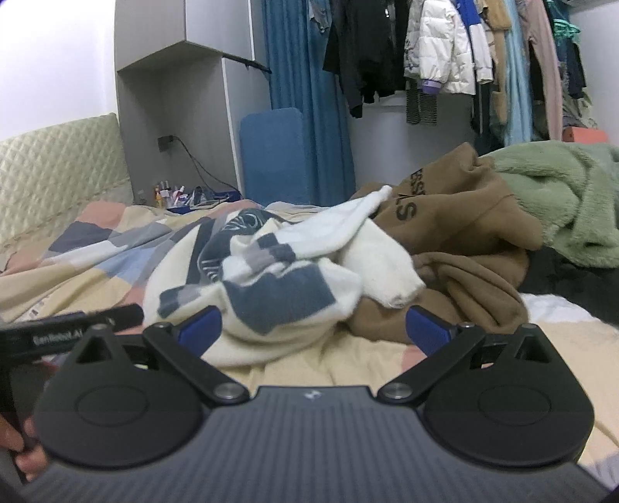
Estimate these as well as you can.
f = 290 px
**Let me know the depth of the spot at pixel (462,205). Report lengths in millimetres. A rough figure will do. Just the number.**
397

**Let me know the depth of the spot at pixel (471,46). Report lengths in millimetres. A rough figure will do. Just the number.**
966

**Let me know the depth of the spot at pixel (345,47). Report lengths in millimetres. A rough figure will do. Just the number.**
1280

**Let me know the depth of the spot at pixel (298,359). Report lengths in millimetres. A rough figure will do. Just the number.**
318

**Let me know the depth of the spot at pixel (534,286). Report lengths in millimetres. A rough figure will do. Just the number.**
361

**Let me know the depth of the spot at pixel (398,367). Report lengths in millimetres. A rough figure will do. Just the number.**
310

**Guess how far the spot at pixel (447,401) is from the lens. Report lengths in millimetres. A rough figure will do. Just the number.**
48

